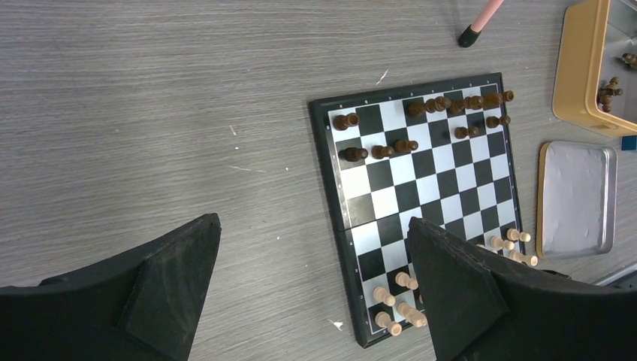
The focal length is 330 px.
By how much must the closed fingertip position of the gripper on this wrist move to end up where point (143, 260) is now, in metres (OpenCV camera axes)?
(-0.045, 0.004, -0.060)

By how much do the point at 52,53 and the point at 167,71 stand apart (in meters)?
0.09

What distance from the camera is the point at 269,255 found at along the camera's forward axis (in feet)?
1.12

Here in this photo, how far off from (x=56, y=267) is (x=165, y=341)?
0.815 feet

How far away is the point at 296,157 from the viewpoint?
0.35 meters

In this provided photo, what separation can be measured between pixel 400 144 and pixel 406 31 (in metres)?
0.14

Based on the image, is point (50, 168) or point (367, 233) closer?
point (50, 168)

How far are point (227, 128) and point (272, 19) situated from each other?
0.12 metres

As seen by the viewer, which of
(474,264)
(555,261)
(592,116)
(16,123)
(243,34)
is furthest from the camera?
(555,261)

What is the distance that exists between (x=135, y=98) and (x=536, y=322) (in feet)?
1.06

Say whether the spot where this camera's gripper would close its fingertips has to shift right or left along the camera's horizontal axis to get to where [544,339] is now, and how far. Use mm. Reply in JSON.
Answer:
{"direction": "right", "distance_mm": 46}

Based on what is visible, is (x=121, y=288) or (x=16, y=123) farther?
(x=16, y=123)

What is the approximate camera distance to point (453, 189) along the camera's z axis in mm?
410

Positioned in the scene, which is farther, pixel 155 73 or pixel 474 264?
pixel 155 73

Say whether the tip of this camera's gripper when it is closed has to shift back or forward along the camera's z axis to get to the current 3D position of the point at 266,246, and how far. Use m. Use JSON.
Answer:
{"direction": "forward", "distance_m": 0.189}

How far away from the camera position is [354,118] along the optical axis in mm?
324

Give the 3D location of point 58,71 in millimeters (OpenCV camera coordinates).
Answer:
(-217, -92, 268)

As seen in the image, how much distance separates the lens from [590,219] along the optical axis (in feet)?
1.79

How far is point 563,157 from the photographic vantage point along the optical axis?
512 millimetres

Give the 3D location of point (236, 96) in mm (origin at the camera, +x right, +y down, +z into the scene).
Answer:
(-81, -84, 323)

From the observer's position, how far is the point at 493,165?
0.43m

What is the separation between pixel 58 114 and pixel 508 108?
53.2 cm

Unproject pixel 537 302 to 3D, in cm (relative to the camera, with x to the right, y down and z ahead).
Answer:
(4.2, 2.3, 6.2)

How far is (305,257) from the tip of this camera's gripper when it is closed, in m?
0.22

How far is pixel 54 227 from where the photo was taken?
27.0cm

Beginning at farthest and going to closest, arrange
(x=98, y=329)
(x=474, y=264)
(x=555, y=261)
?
(x=555, y=261), (x=474, y=264), (x=98, y=329)

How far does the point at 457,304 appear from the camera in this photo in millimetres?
97
